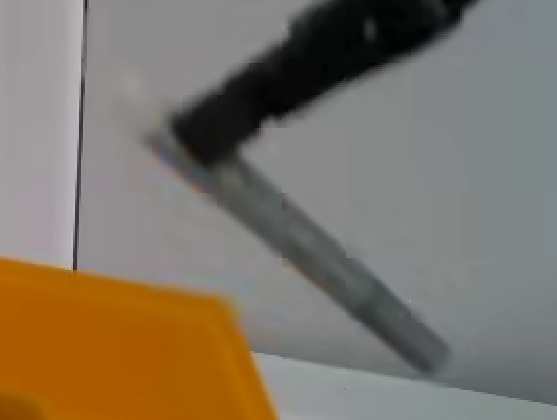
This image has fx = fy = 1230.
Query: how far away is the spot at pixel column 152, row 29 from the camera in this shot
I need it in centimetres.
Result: Somewhere near 82.8 cm.
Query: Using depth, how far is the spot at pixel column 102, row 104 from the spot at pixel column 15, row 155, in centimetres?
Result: approx 8.6 cm
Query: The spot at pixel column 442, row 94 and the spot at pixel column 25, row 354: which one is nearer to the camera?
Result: That would be the spot at pixel column 25, row 354.
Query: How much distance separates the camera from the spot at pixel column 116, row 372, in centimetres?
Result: Close to 51.8 cm.
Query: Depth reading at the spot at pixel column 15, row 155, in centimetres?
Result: Maybe 78.2 cm.
